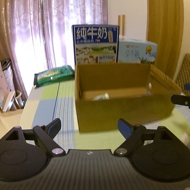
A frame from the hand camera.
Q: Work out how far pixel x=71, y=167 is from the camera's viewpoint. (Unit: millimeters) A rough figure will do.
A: 46
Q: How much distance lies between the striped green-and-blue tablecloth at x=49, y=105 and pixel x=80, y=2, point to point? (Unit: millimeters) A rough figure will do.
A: 1331
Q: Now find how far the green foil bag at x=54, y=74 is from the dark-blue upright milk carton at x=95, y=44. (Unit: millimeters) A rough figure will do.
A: 252
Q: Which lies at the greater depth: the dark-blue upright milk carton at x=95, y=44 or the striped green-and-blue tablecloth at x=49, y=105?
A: dark-blue upright milk carton
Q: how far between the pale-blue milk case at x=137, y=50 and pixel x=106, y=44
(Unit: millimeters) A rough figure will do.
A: 186
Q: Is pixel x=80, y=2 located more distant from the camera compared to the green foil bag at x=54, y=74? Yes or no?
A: Yes
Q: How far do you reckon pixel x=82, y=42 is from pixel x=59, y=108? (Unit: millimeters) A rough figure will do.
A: 309
